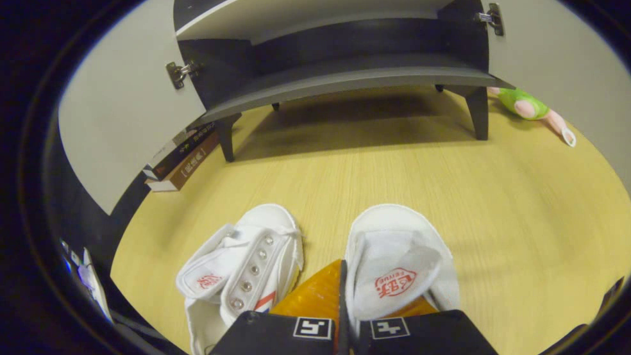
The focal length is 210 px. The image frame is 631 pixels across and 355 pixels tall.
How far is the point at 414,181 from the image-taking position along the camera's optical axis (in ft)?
0.745

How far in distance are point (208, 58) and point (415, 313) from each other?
0.477 m

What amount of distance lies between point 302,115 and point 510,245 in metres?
0.481

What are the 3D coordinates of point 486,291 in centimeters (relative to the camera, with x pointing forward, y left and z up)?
(10.2, -14.3, -11.5)

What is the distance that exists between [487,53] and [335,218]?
32.2 centimetres

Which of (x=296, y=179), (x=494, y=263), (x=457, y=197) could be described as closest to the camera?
(x=494, y=263)

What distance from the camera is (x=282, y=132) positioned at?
0.424 metres

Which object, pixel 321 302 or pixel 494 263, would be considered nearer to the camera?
pixel 321 302

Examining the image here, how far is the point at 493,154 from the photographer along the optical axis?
214 mm

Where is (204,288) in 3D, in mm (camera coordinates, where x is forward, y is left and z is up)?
(109, 83, -85)

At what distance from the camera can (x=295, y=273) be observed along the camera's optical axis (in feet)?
0.548

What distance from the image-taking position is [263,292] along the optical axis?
0.414ft

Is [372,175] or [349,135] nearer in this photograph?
[372,175]

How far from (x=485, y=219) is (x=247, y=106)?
0.341 m

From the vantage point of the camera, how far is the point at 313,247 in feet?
0.660

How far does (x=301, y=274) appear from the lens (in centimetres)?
17.9

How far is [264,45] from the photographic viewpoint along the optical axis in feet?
1.434

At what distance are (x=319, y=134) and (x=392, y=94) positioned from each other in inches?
9.41

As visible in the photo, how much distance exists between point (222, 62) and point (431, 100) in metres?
0.467

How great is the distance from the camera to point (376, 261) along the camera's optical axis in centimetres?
11.5

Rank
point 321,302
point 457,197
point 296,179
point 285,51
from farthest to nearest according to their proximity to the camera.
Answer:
point 285,51 → point 296,179 → point 457,197 → point 321,302

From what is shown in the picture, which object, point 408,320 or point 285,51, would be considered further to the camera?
point 285,51

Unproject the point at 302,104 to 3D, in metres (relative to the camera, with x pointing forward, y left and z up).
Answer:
(0.529, 0.040, 0.227)
